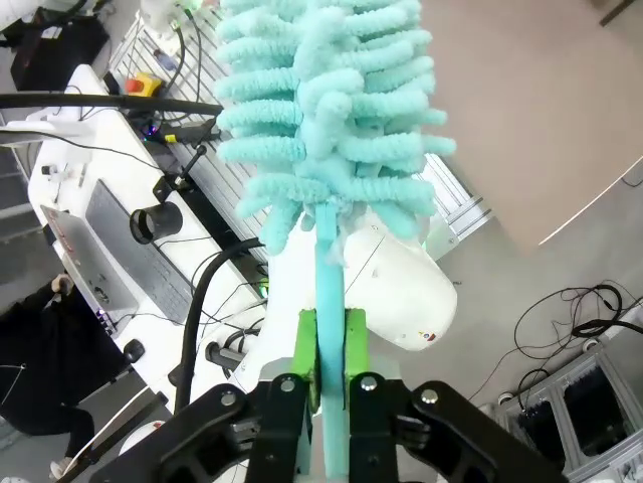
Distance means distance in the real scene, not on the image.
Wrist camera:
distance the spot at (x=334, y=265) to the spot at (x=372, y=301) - 30.6 centimeters
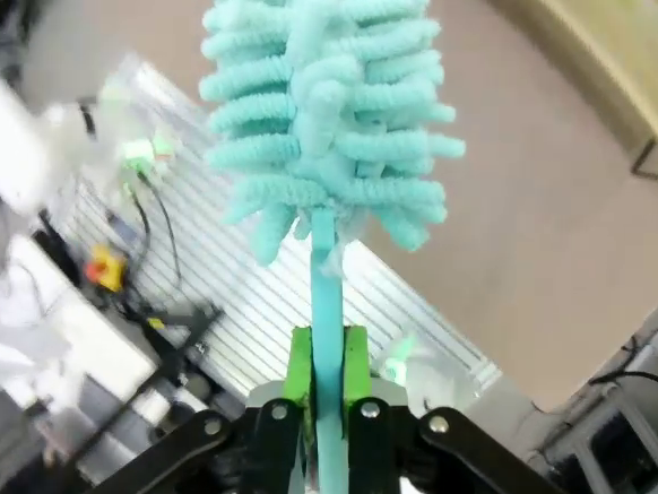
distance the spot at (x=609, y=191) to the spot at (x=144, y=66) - 92.4 centimeters
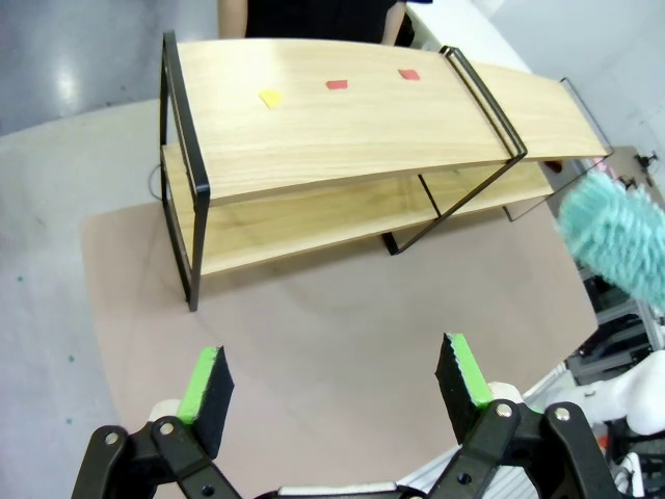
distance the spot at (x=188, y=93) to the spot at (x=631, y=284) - 50.6 centimeters
